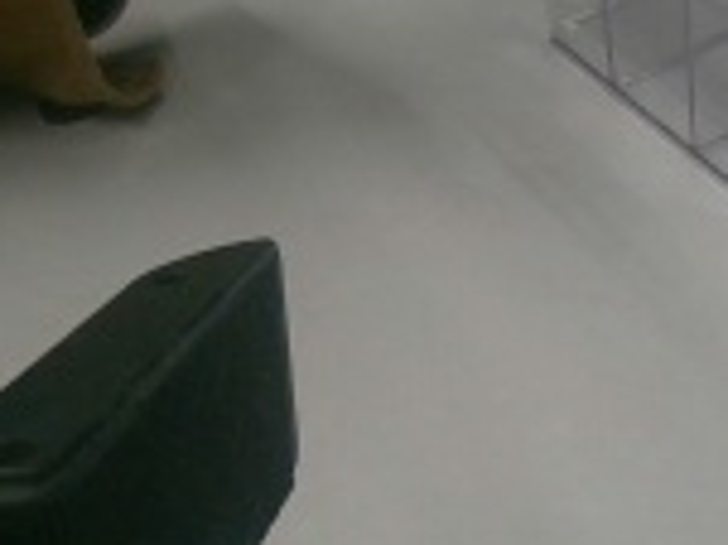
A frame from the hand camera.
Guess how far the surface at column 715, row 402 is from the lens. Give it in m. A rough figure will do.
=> 0.21 m
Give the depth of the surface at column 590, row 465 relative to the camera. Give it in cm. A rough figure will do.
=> 20 cm
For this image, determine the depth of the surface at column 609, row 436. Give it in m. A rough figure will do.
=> 0.21 m
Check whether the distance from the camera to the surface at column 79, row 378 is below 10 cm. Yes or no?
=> yes
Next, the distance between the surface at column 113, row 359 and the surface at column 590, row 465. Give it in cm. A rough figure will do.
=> 14 cm
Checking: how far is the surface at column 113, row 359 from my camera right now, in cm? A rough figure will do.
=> 8 cm
